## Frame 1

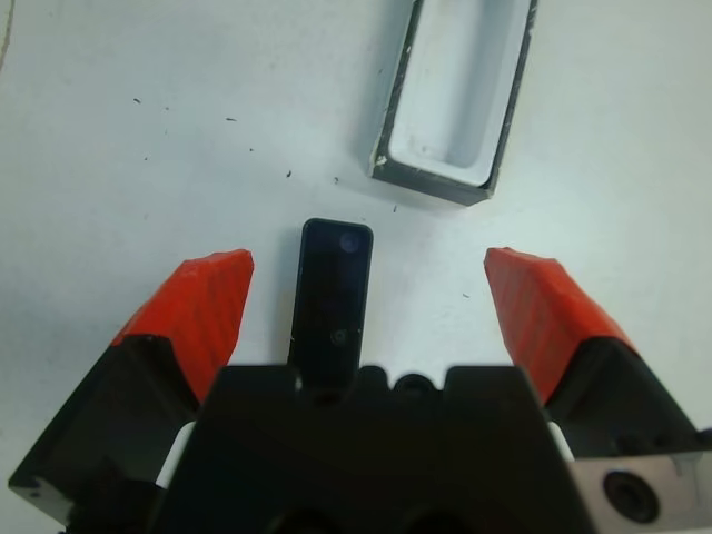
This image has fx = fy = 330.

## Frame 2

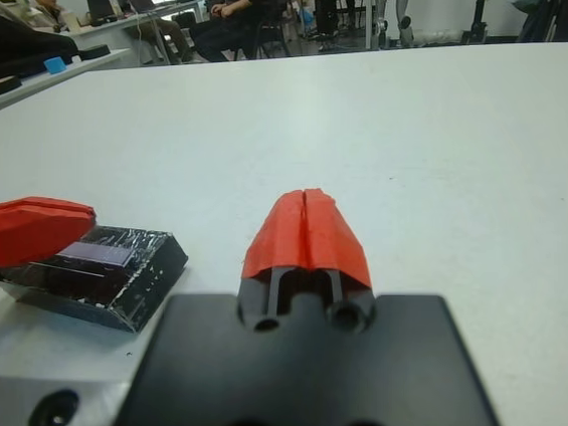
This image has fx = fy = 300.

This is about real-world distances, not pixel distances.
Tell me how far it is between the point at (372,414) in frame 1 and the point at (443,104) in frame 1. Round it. Roughly 0.14m in a straight line.
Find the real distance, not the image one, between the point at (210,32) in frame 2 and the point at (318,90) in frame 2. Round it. Somewhere around 2.46m.
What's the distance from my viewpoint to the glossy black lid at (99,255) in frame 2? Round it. 0.19m from the camera.
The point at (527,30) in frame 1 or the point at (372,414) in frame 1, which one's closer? The closer one is the point at (372,414) in frame 1.
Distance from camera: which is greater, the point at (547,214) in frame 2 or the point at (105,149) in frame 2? The point at (105,149) in frame 2 is the farther one.
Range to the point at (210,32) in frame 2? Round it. It's about 2.48m away.
